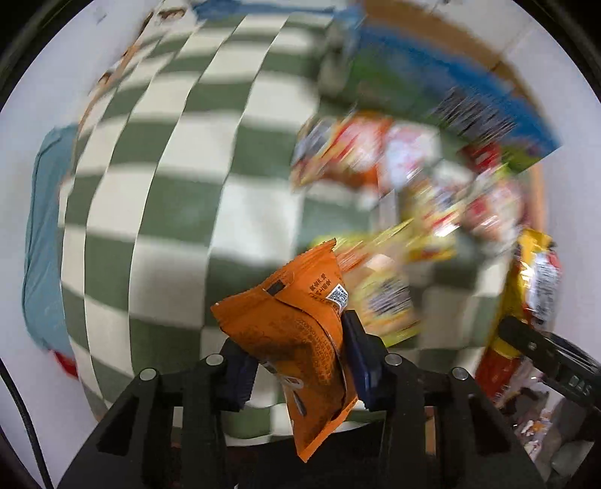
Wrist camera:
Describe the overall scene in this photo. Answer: A black gripper holds up a crinkled packet above a table with a checked surface. Several colourful packets lie in a blurry group on the table, with a mostly blue box at the top. Part of a second black mechanical device shows at the right edge, and blue fabric can be seen at the left.
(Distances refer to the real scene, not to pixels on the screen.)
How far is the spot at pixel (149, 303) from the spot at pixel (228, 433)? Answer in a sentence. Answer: That's roughly 0.167 metres.
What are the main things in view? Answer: In view are a black gripper, an orange packet, several other colourful packets, a checked tabletop, a cardboard box and some blue fabric.
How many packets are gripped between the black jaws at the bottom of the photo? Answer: One packet is gripped between the jaws.
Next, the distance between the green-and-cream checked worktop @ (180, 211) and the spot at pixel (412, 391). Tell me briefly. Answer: Around 0.213 metres.
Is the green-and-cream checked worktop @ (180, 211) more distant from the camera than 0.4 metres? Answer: no
